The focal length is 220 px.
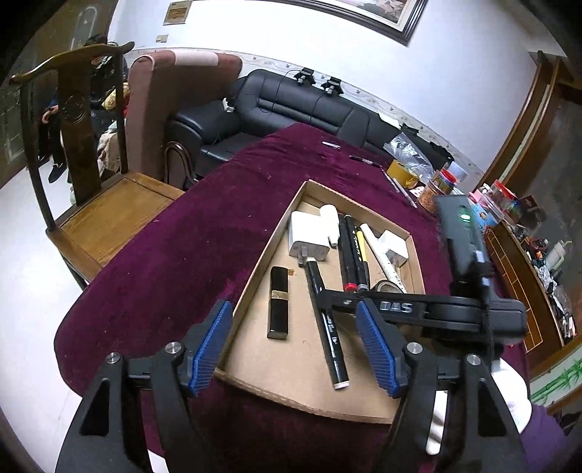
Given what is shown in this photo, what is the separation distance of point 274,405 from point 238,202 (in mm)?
248

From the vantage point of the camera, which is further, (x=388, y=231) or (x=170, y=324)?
(x=388, y=231)

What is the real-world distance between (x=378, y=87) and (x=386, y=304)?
1801 mm

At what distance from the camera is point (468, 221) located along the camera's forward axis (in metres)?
0.12

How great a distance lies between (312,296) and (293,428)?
0.441 ft

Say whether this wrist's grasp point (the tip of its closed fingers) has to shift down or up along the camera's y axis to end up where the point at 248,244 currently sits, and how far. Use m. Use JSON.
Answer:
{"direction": "up", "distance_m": 0.037}

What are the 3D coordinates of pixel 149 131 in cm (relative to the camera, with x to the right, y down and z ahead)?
(-79.5, -63.8, 93.9)

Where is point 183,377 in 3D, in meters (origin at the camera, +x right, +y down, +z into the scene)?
(-0.039, 0.046, 0.062)

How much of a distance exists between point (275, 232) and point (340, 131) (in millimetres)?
1403

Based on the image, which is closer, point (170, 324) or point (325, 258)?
point (170, 324)

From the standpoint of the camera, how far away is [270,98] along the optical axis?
1303 mm

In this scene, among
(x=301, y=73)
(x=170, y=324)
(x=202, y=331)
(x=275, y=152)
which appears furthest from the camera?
(x=301, y=73)

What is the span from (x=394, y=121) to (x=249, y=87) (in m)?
1.09

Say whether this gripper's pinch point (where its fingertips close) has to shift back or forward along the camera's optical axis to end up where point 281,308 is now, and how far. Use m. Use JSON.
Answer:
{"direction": "forward", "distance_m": 0.068}

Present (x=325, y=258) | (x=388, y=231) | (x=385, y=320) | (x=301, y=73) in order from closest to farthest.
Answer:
1. (x=385, y=320)
2. (x=325, y=258)
3. (x=388, y=231)
4. (x=301, y=73)

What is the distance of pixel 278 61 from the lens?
1.30 metres

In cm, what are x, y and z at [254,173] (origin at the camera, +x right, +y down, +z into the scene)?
(-6.5, -12.3, 36.1)

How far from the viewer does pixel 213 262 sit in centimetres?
21.9

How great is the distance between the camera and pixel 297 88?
1.27 meters

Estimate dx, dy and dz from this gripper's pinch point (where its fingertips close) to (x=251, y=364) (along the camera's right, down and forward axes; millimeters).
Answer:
(-34, 65, 37)

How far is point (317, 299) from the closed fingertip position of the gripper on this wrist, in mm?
89

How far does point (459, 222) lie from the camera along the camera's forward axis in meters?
0.12

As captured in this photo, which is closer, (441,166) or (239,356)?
(239,356)

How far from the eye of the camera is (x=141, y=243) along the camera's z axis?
0.20 m

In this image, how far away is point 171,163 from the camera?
1.17 meters

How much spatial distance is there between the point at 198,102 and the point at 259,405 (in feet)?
5.18

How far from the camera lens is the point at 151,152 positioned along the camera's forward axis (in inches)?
41.08
